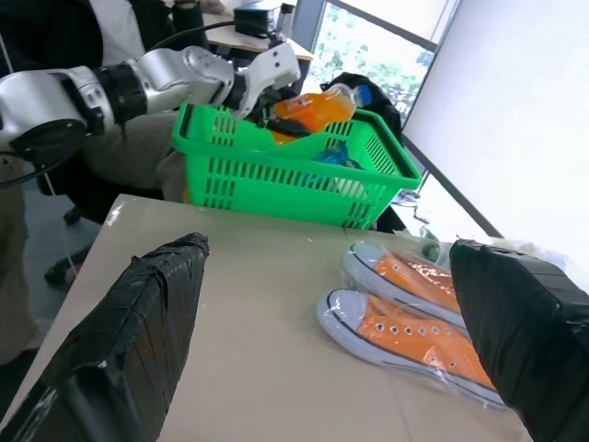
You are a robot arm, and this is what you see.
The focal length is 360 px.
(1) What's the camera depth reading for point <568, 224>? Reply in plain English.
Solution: Looks like 70.0 centimeters.
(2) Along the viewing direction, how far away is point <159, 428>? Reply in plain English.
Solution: 7.1 centimeters from the camera.
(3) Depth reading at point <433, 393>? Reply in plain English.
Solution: It's 41.6 centimeters away.
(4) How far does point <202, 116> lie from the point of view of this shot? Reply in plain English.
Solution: Its depth is about 67.9 centimeters.
